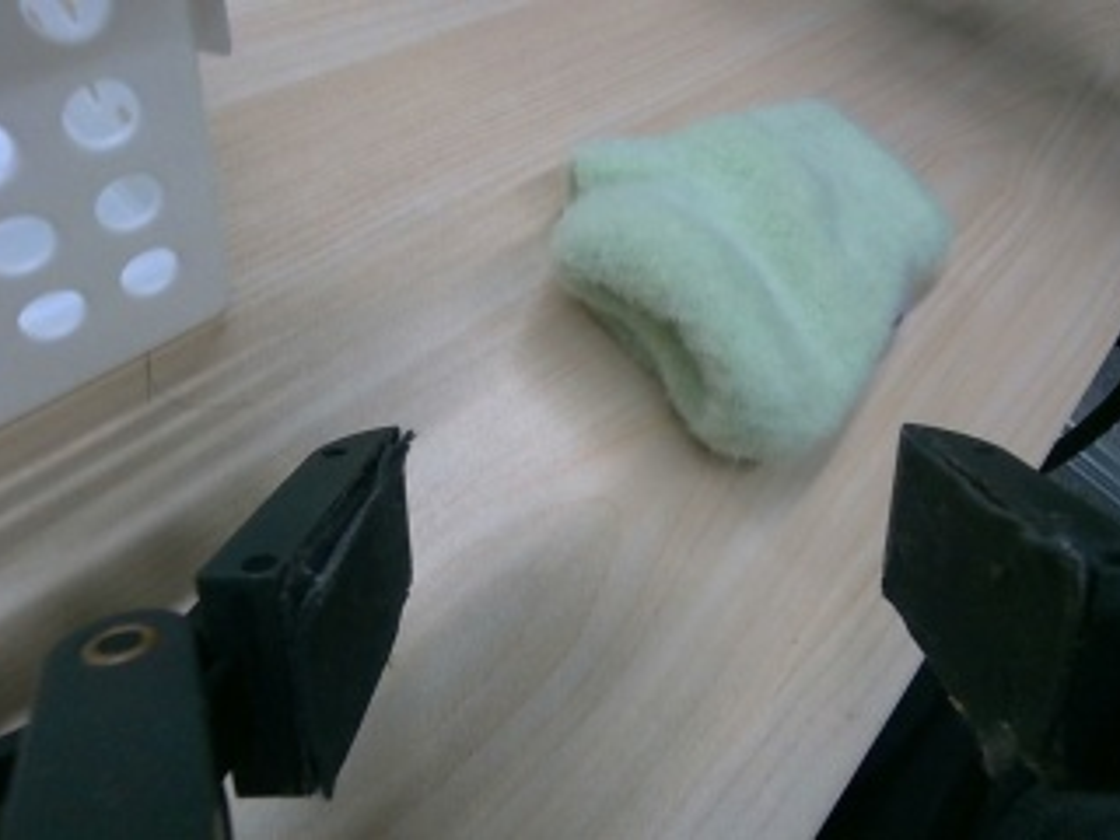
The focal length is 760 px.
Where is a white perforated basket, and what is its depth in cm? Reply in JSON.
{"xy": [29, 229], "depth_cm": 9.8}
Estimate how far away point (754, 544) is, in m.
0.150
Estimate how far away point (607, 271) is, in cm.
14.9
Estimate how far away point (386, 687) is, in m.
0.118
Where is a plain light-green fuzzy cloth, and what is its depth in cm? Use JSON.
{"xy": [757, 278], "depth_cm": 15.1}
